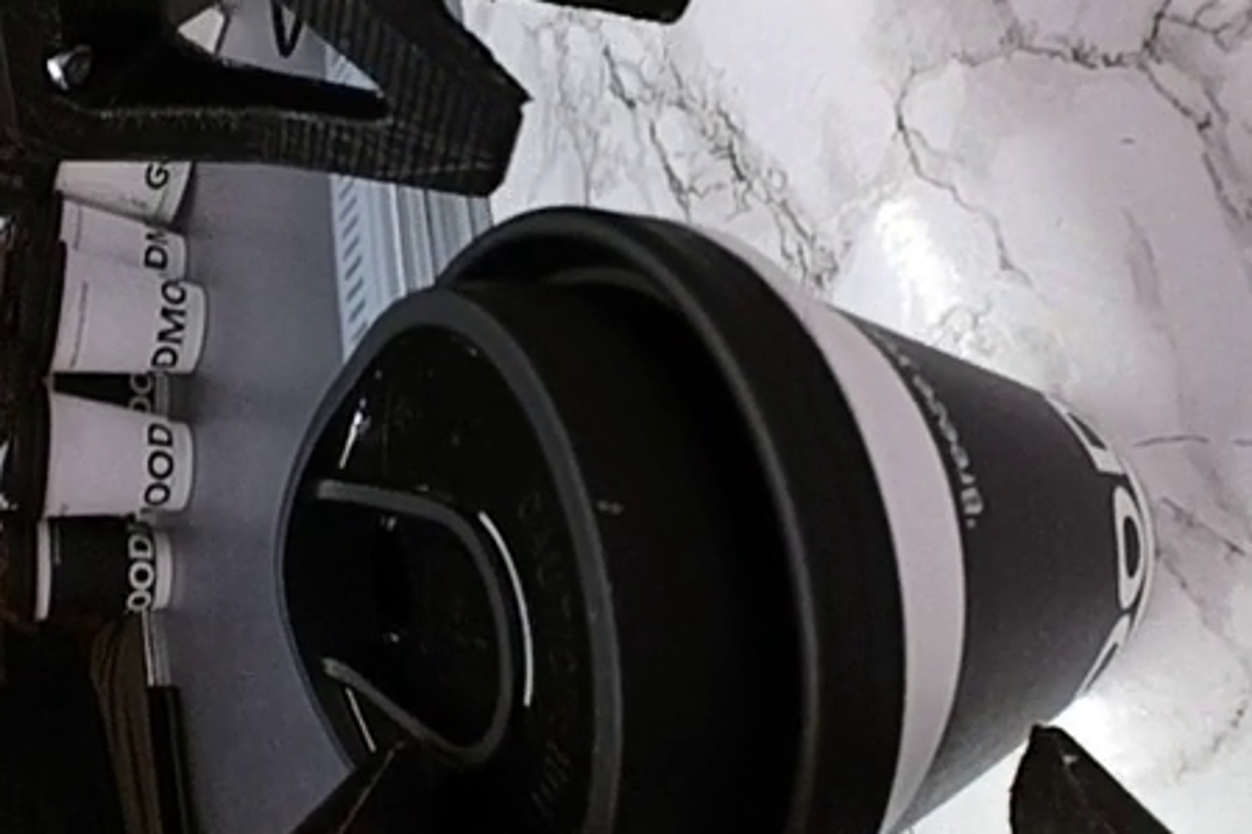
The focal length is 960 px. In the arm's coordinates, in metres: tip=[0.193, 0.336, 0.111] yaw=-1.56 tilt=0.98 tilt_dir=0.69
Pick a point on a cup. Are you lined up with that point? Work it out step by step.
Cup: at (709, 570)
Spot straight below the gripper: (723, 794)
Error right in the image ≈ 0.019 m
Error up in the image ≈ 0.025 m
Image right, in the arm's axes = (cos(yaw), sin(yaw)) = (cos(-1.56), sin(-1.56)) = (0.011, -1.000)
Image up, in the arm's axes = (-sin(yaw), cos(yaw)) = (1.000, 0.011)
Move = error right × image right + error up × image up = 0.019 × (0.011, -1.000) + 0.025 × (1.000, 0.011) = (0.025, -0.019) m
Goal = tip + move = (0.193, 0.336) + (0.025, -0.019) = (0.218, 0.317) m
Length of the move = √(0.025² + (-0.019)²) = 0.031 m
Lined up (within 0.02 m)? 0.031 ≥ 0.02, so no
